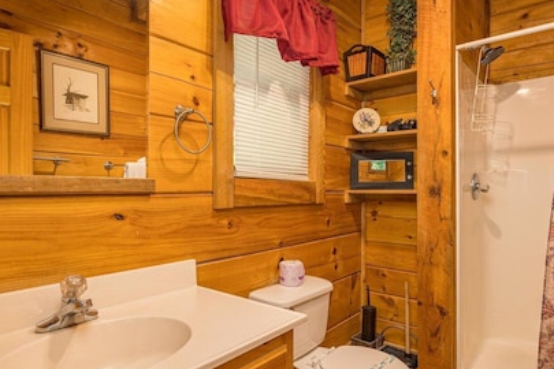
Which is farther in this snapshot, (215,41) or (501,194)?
(501,194)

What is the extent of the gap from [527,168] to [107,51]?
8.04 ft

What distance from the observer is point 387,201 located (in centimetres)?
238

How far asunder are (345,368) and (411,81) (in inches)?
67.5

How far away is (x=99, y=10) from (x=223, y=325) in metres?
1.11

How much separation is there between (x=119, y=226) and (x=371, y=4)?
89.1 inches

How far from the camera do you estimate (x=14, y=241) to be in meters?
0.97

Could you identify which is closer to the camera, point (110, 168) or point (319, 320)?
point (110, 168)

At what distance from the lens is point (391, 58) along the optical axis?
7.26ft

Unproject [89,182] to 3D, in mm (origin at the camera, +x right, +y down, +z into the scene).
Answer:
(-584, -5, 1109)

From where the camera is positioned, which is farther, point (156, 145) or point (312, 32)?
point (312, 32)

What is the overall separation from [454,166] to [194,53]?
1.40m

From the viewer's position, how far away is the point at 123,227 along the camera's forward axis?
1.21 metres

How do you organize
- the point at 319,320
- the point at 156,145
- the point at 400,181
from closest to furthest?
the point at 156,145
the point at 319,320
the point at 400,181

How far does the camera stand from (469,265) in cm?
203

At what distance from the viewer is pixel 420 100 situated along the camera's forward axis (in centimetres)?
195

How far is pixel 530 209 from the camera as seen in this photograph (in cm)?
224

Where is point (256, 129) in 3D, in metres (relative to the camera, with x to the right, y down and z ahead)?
(-0.10, -0.27, 1.73)

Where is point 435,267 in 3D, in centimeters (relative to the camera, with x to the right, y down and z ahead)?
(86, 45, 186)

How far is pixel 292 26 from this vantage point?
69.8 inches

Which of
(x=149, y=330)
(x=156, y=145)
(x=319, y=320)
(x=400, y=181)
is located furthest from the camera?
(x=400, y=181)

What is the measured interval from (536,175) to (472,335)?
3.57ft

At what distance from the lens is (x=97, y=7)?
1.21m
